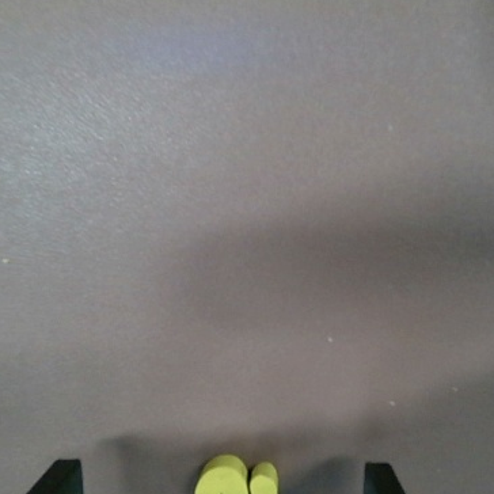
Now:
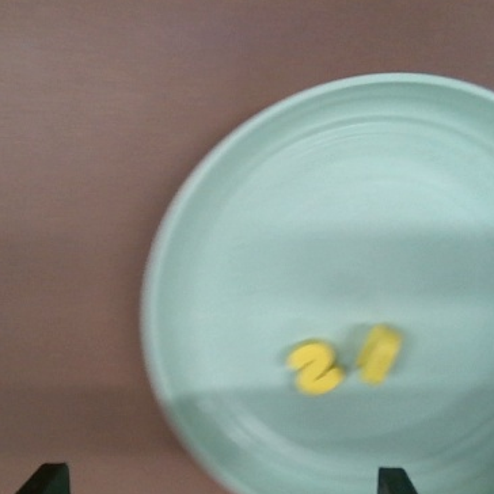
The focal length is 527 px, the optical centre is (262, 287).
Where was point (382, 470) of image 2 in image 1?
on the gripper
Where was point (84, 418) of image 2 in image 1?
[463, 229]
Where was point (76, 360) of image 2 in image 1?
[432, 123]
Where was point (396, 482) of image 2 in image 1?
on the gripper
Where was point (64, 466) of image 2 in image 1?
on the gripper
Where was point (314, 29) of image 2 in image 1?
out of view
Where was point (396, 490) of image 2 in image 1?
on the gripper
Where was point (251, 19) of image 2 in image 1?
out of view
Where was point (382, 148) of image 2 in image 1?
out of view
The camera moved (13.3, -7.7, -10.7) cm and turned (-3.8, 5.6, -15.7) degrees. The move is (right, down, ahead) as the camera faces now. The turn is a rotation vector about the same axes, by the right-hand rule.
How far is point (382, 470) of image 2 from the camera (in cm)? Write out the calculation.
In image 1: it moves with the camera, so can't triangulate
Depth ≈ 14.3 cm
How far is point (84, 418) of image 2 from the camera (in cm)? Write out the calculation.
In image 1: (463, 229)
Lens distortion: small
With the camera's turn undone = (463, 229) rotated by (3.8, -5.6, 15.7) degrees = (420, 245)
Parallax in x = 420 - 84 = 336 px
Pixels from centre = 420 - 262 = 158 px
Depth = (focal length × move right - pixels from centre × move ahead) / parallax = (527 × 13.3 - 158 × (-10.7)) / 336 = (7009.1 - (-1690.6)) / 336 = 8699.7 / 336 = 25.9 cm
